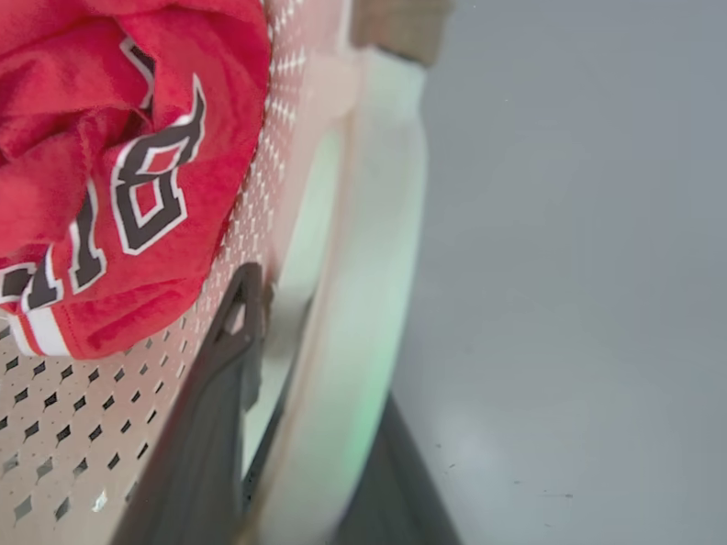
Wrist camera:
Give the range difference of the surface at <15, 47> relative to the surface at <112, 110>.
-0.025 metres.
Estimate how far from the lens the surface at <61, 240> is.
0.132 metres.
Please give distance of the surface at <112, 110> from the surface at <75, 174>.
0.024 metres.
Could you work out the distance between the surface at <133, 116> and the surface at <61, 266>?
0.057 metres.
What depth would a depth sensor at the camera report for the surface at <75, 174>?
0.127 metres.
